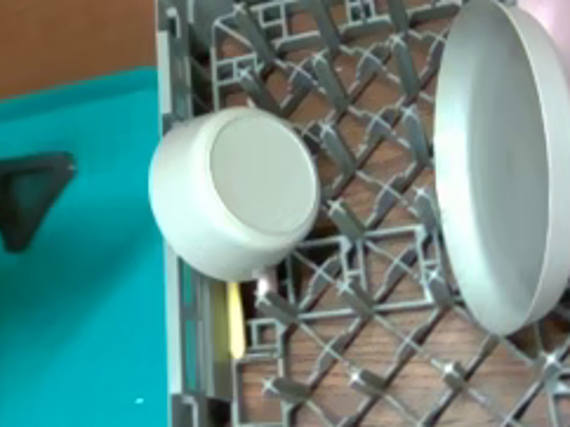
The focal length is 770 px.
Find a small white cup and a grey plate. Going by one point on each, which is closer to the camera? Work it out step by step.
Small white cup: pixel (234, 182), depth ≈ 48.0 cm
Grey plate: pixel (505, 112), depth ≈ 43.5 cm
Compare the depths: 43.5 < 48.0
Answer: grey plate
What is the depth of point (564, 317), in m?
0.478
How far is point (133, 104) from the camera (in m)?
0.668
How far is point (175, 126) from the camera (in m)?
0.535
